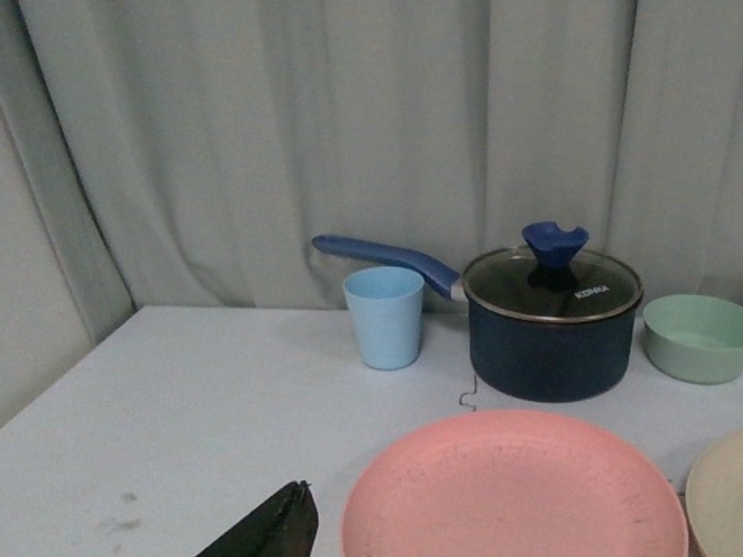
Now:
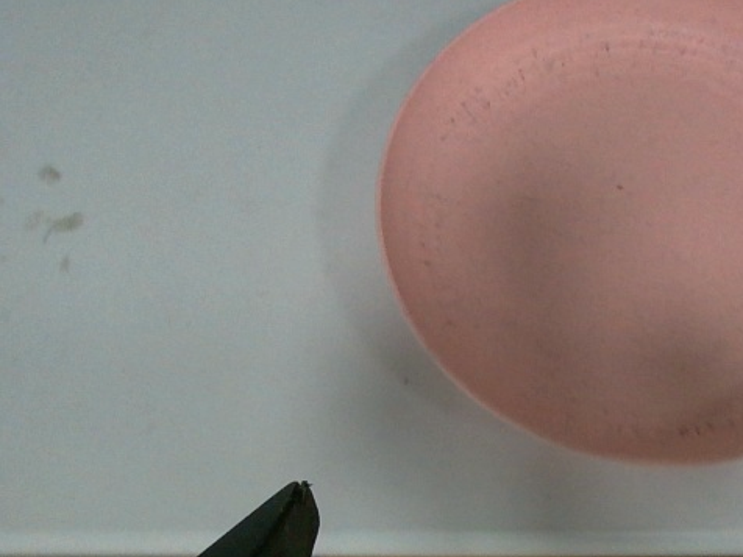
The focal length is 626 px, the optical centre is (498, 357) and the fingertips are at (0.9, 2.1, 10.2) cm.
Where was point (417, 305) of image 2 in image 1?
out of view
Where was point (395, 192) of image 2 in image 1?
[355, 513]
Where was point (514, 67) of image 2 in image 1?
[441, 455]
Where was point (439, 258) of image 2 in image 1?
[376, 553]
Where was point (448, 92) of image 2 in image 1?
[399, 463]
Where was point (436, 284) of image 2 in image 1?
out of view
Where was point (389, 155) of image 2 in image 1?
[354, 492]
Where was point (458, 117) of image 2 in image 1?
[403, 478]
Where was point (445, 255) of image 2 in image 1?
[381, 552]
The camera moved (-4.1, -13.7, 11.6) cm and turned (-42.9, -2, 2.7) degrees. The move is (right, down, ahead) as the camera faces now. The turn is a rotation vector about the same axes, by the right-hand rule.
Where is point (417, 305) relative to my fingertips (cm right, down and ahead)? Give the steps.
In image 1: out of view, so can't triangulate
Depth ≈ 24.6 cm
Right of the camera = (x - centre x) * depth / focal length = (417 - 498) * 24.6 / 626 = -3.2 cm
Down from the camera = (y - centre y) * depth / focal length = (305 - 357) * 24.6 / 626 = -2.0 cm
From the fingertips = (right, down, depth) - fingertips = (-3.2, -2.0, 24.6) - (0.9, 2.1, 10.2) = (-4.1, -4.1, 14.4) cm
Would the fingertips close on that exact spot? no
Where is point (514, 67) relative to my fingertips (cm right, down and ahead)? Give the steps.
In image 1: (441, 455)
Lens distortion: small
Corrected for the turn = (441, 455) rotated by (42.9, 2, -2.7) degrees = (448, -62)
Disparity in y = -62 - 67 = -129 px
Pixels from centre = -62 - 357 = -419 px
Depth = (focal length * move down - pixels from centre * move ahead) / disparity = (626 * (-13.7) - (-419) * 11.6) / (-129) = (-8576.2 - (-4860.4)) / (-129) = -3715.8 / (-129) = 28.8 cm
Right of the camera = (x - centre x) * depth / focal length = (514 - 498) * 28.8 / 626 = 0.7 cm
Down from the camera = (y - centre y) * depth / focal length = (67 - 357) * 28.8 / 626 = -13.3 cm
From the fingertips = (right, down, depth) - fingertips = (0.7, -13.3, 28.8) - (0.9, 2.1, 10.2) = (-0.2, -15.4, 18.6) cm
Would the fingertips close on that exact spot? no
